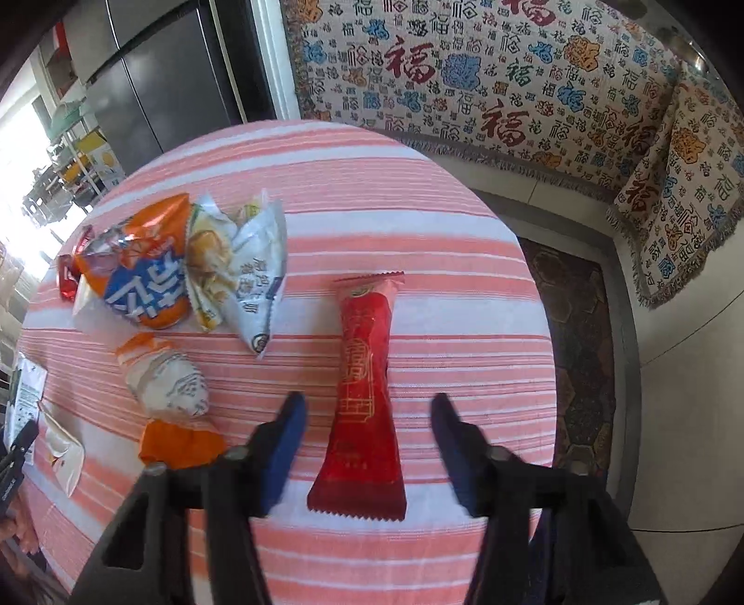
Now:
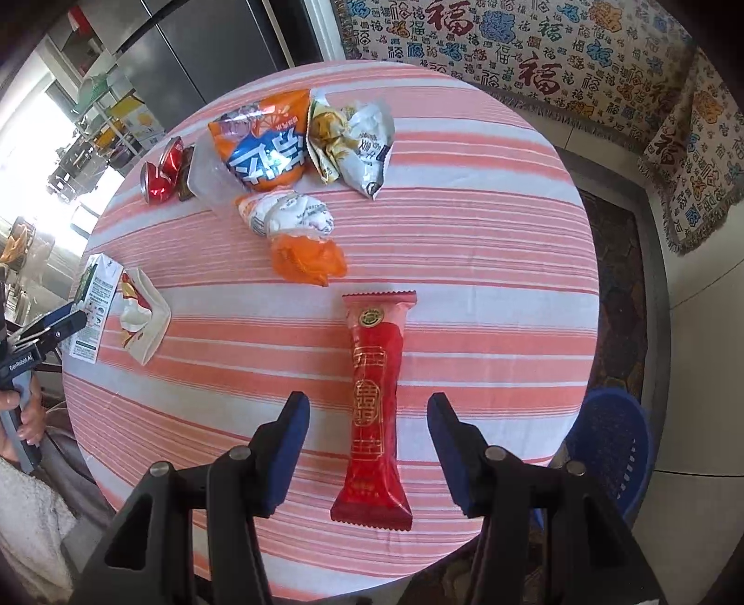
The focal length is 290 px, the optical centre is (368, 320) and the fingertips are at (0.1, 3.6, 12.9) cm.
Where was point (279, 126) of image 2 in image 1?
[152, 253]
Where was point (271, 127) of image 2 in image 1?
[143, 255]
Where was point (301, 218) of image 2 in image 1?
[170, 398]
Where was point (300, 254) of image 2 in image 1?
[170, 446]
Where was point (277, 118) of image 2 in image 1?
[147, 243]
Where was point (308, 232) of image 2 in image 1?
[178, 418]
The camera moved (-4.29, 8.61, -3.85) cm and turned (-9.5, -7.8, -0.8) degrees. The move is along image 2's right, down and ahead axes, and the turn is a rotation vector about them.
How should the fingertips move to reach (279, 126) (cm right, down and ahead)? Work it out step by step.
Match in image 1: (152, 253)
Lens distortion: too large to triangulate
Depth by eye: about 17.9 cm
Right of the camera: about -6.9 cm
Down from the camera: about -15.0 cm
From the fingertips = (right, down, depth) - fingertips = (-6.9, -15.0, 17.9) - (0.1, 3.6, 12.9) = (-7.0, -18.6, 5.0) cm
Between the fingers? no
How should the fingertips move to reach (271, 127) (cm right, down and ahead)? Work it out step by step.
Match in image 1: (143, 255)
Lens distortion: too large to triangulate
Depth by eye: about 17.6 cm
Right of the camera: about -7.4 cm
Down from the camera: about -14.9 cm
From the fingertips = (right, down, depth) - fingertips = (-7.4, -14.9, 17.6) - (0.1, 3.6, 12.9) = (-7.5, -18.5, 4.7) cm
Between the fingers? no
